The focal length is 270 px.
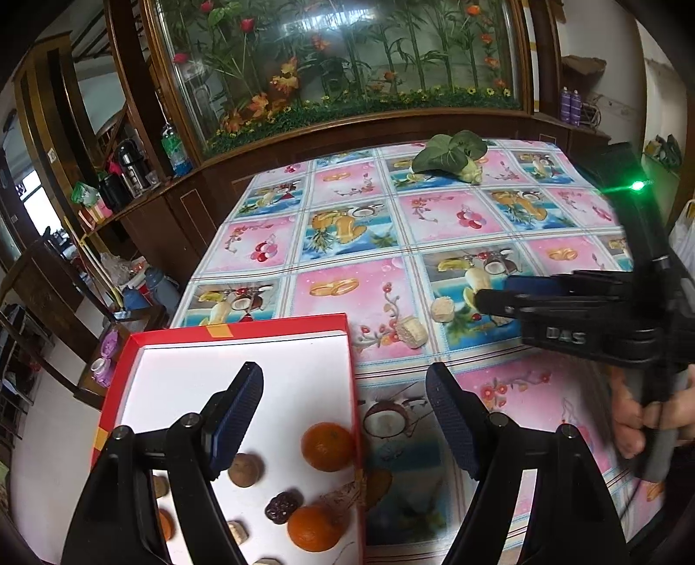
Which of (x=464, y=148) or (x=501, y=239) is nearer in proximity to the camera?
(x=501, y=239)

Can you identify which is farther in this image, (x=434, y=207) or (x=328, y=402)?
(x=434, y=207)

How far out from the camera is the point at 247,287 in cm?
31.7

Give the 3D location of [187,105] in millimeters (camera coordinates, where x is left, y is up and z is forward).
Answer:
(801, 958, 933)

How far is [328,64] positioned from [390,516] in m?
1.43

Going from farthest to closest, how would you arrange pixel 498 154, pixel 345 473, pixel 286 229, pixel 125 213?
1. pixel 125 213
2. pixel 498 154
3. pixel 286 229
4. pixel 345 473

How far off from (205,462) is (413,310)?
0.711 feet

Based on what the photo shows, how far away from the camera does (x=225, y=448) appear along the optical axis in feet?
0.23

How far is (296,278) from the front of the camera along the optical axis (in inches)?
12.20

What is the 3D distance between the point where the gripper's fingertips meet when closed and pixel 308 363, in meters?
0.10

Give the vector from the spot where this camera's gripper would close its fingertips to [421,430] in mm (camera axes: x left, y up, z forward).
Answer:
(-56, -63, 40)

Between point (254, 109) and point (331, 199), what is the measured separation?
1009mm

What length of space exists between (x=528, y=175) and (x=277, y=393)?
562mm

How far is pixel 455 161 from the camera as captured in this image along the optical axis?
382mm

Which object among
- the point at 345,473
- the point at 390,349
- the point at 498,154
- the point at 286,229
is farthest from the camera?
the point at 498,154

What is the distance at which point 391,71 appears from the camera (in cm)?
93.0

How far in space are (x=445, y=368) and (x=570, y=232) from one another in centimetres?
34.5

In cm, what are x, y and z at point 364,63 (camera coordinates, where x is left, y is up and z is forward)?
(-9.0, 107.1, 90.1)

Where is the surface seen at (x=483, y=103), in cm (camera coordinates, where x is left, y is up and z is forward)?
(-70.2, 96.9, 96.7)

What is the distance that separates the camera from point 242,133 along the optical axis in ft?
3.57

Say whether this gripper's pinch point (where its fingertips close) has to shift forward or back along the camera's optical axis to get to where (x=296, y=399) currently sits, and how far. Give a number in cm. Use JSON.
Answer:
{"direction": "forward", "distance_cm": 7.0}

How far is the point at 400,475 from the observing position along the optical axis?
15.0 centimetres

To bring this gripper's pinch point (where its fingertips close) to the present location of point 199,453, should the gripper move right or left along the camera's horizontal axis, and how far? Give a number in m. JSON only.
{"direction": "left", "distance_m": 0.044}

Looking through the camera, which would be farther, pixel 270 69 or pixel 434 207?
pixel 270 69

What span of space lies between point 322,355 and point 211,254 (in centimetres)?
26.4

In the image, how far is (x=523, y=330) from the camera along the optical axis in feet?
0.38

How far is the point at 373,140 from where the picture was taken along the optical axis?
1.11 m
